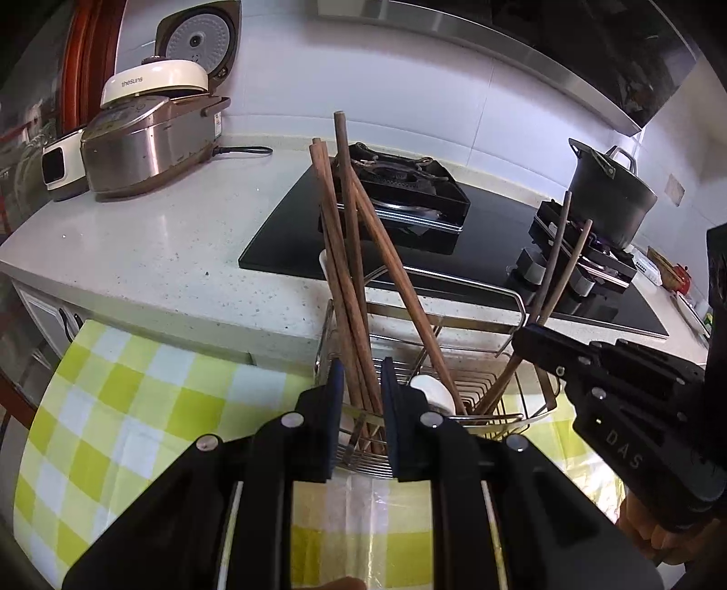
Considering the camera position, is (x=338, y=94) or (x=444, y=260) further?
(x=338, y=94)

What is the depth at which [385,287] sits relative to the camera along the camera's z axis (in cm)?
26.7

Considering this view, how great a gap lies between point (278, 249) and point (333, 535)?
0.280 m

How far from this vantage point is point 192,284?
230mm

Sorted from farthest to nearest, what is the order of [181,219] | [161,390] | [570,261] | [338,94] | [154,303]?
[338,94] → [181,219] → [161,390] → [154,303] → [570,261]

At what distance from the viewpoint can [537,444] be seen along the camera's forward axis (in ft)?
0.835

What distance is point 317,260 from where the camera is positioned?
0.280 m

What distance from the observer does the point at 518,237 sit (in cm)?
43.1

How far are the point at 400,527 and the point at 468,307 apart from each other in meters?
0.221

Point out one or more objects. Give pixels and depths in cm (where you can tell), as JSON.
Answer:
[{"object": "wire utensil rack", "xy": [468, 323]}, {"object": "green-checked tablecloth", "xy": [136, 408], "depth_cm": 20.9}, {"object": "white spoon", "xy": [432, 390]}]

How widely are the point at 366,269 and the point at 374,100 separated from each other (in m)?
0.526

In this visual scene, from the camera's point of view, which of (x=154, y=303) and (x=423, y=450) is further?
(x=154, y=303)

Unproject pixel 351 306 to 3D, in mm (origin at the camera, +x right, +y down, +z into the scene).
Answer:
(-7, 4, 163)

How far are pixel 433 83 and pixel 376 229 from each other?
0.627 m

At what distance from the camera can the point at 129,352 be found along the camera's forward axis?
25.4 cm

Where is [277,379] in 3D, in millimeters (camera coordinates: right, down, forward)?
(-91, 86, 281)

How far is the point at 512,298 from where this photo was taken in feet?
0.946

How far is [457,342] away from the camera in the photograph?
209 millimetres
